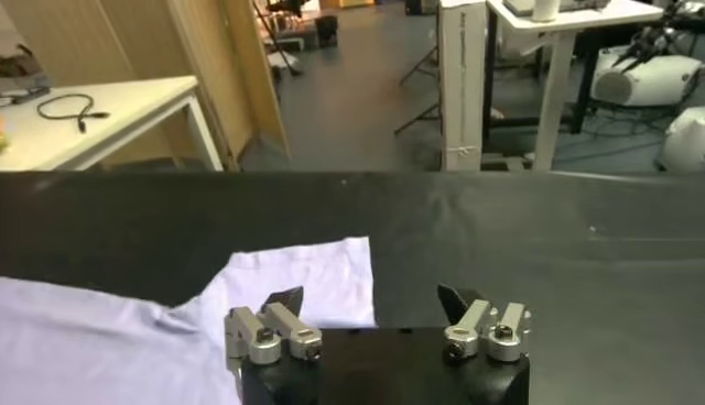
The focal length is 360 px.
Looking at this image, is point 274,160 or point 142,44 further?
point 274,160

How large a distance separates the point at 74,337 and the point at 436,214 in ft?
1.256

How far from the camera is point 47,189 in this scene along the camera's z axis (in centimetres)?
60.9

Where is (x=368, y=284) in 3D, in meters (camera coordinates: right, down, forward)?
(0.013, 0.071, 0.341)

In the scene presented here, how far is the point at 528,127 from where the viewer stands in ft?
7.343

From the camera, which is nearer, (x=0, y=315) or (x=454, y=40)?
(x=0, y=315)

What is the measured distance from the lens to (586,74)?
1918 millimetres

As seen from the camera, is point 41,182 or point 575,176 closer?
point 575,176

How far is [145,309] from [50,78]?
2533 mm

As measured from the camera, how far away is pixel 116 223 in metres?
0.491

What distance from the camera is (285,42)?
4.802m

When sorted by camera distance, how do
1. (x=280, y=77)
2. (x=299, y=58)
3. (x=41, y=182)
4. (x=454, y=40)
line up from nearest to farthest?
(x=41, y=182) < (x=454, y=40) < (x=280, y=77) < (x=299, y=58)

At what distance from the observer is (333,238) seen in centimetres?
40.3

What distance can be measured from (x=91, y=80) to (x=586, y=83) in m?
2.808

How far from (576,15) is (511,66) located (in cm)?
231.9

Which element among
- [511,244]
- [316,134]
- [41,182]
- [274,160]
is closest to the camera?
[511,244]

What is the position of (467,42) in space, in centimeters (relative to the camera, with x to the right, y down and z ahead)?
(31.8, -46.9, 101.7)

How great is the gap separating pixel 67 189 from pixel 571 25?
1232 mm

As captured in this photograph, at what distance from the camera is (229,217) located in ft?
1.530

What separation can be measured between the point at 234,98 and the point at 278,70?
6.954 ft

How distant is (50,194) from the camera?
0.596 metres

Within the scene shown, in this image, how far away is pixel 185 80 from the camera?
1.145 meters

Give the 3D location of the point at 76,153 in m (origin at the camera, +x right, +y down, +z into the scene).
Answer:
(-0.613, -0.121, 0.789)
